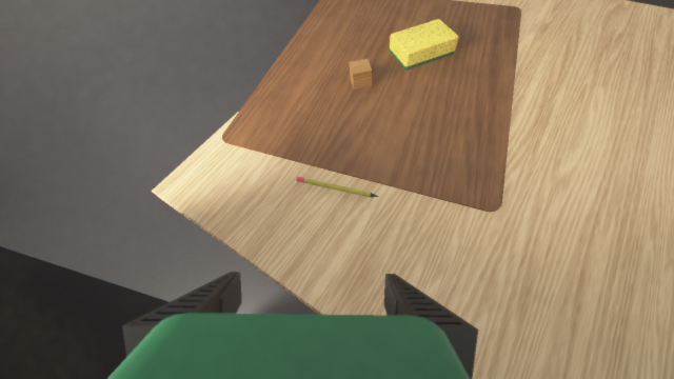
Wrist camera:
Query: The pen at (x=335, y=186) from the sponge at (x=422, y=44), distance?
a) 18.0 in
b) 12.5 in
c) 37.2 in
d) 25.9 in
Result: b)
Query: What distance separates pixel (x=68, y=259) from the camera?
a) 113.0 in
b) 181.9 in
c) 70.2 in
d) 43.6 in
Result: d)
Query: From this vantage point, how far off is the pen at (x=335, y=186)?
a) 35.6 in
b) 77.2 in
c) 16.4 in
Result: c)
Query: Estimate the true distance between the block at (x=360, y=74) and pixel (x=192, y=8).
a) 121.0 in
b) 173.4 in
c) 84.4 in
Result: c)
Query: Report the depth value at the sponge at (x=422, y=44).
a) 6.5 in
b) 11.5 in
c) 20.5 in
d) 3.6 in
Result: c)
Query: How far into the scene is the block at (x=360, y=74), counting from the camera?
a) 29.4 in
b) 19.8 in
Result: b)
